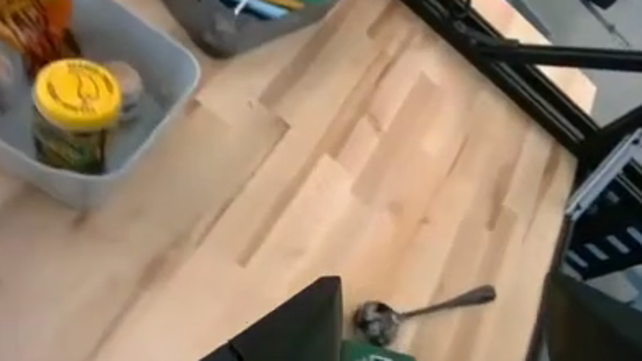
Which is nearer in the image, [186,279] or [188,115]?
[186,279]

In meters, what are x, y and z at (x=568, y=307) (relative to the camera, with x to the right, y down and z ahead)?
(0.043, 0.022, 0.087)

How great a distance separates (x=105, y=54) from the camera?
474 mm

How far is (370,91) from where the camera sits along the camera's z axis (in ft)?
2.08

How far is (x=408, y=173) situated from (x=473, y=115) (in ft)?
0.52

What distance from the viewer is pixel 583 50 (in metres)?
0.65

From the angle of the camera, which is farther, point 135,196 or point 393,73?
point 393,73

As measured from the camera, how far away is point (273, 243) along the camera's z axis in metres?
0.50

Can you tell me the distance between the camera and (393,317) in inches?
20.20

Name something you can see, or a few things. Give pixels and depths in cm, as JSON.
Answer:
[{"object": "yellow-lidded jar", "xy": [74, 107], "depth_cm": 36.6}]

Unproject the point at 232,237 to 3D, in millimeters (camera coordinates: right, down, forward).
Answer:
(-77, 51, 491)

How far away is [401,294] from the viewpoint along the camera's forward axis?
21.17 inches

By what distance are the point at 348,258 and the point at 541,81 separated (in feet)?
1.43

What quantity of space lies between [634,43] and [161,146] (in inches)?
113.87

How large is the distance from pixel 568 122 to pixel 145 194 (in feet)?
1.96

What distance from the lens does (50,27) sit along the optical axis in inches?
17.20

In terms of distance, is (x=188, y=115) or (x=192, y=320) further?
(x=188, y=115)

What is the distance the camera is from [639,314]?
77mm
